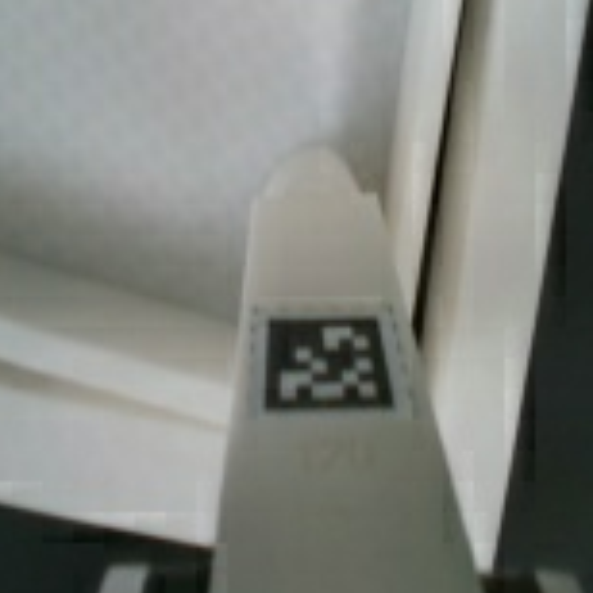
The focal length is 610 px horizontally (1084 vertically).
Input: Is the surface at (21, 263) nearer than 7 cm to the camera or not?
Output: nope
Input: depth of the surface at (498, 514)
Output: 17.2 cm
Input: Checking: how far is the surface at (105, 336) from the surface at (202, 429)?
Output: 3.1 cm
